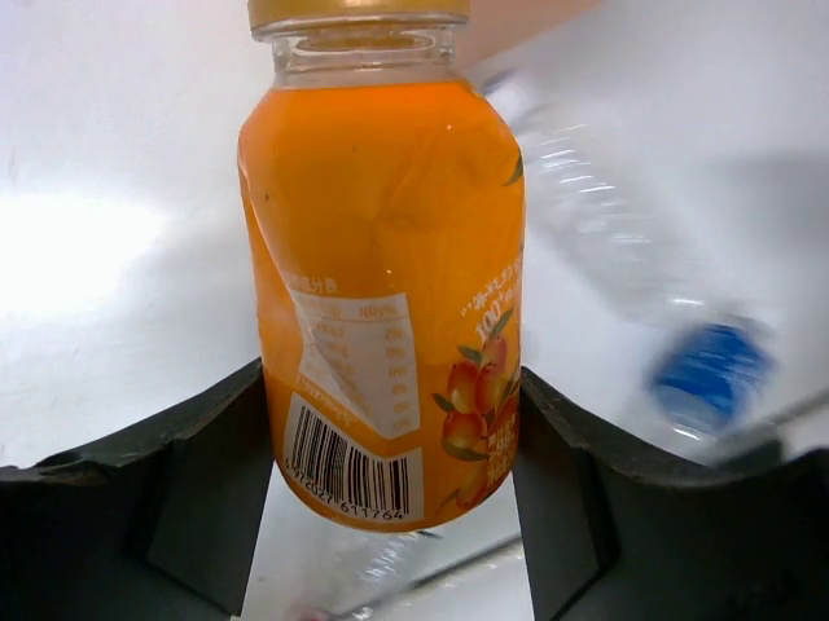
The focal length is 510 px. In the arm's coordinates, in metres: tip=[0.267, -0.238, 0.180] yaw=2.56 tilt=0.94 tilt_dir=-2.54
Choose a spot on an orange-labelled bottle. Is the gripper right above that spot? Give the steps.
Orange-labelled bottle: at (390, 298)
Going straight down, the gripper lands at: (393, 372)
Offset right in the image: about -0.026 m
Offset up in the image: about 0.022 m
Image right, in the arm's axes = (cos(yaw), sin(yaw)) = (cos(2.56), sin(2.56)) = (-0.836, 0.549)
Image up, in the arm's axes = (-sin(yaw), cos(yaw)) = (-0.549, -0.836)
Move = offset right * image right + offset up * image up = -0.026 * (-0.836, 0.549) + 0.022 * (-0.549, -0.836) = (0.010, -0.033) m
Goal = tip + move = (0.267, -0.238) + (0.010, -0.033) = (0.277, -0.271) m
Distance to move = sqrt(0.010^2 + (-0.033)^2) = 0.034 m
Lined up (within 0.02 m)? 0.034 >= 0.02, so no
